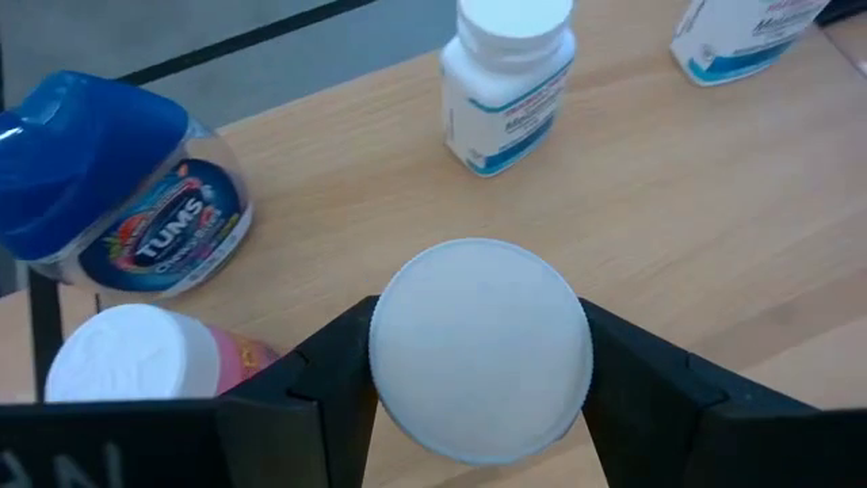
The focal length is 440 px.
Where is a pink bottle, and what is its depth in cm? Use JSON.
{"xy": [142, 359], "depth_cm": 11.3}
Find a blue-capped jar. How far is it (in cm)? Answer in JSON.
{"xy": [117, 183], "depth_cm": 13.4}
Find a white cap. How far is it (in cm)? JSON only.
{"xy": [477, 344], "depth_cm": 9.0}
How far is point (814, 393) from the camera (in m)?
0.18
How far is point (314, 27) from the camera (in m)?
1.28
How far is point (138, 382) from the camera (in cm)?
11.1
